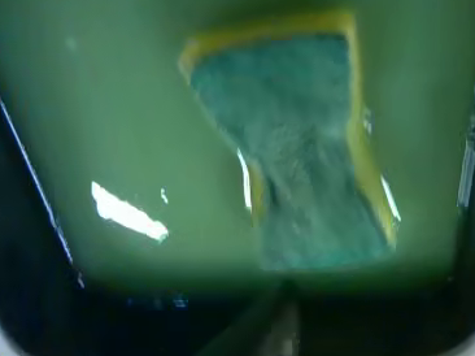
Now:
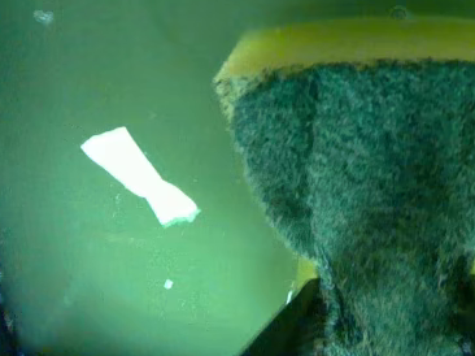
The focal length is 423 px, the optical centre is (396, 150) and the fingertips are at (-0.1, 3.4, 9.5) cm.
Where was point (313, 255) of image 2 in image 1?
[252, 155]
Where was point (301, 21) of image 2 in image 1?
[219, 27]
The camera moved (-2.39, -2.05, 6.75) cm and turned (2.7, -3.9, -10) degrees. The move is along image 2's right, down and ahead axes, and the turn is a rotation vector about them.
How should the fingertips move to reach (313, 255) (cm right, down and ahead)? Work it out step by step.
In image 1: (252, 155)
Lens distortion: small
Corrected for the turn = (252, 155) rotated by (-2.7, 3.9, 10) degrees = (283, 152)
Parallax in y = 152 - 255 = -103 px
Pixels from centre = 152 - 150 = 2 px
Depth = (focal length · move down - pixels from centre · move ahead) / parallax = (423 · (-2.05) - 2 · 6.75) / (-103) = (-867.15 - 13.5) / (-103) = -880.65 / (-103) = 8.5 cm
Right of the camera = (x - centre x) · depth / focal length = (313 - 396) · 8.5 / 423 = -1.7 cm
Down from the camera = (y - centre y) · depth / focal length = (255 - 150) · 8.5 / 423 = 2.1 cm
Offset = (right, down, depth) - fingertips = (-1.7, 2.1, 8.5) - (-0.1, 3.4, 9.5) = (-1.6, -1.3, -1.0) cm
Between the fingers? maybe
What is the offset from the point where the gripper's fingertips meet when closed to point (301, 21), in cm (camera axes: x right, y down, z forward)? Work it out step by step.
In image 1: (219, 27)
Lens distortion: small, but the shift is too small to rely on once the turn is undone
Depth by eye ≈ 7.8 cm
Right of the camera = (x - centre x) · depth / focal length = (301 - 396) · 7.8 / 423 = -1.8 cm
Down from the camera = (y - centre y) · depth / focal length = (21 - 150) · 7.8 / 423 = -2.4 cm
Offset = (right, down, depth) - fingertips = (-1.8, -2.4, 7.8) - (-0.1, 3.4, 9.5) = (-1.7, -5.8, -1.7) cm
Between the fingers? no
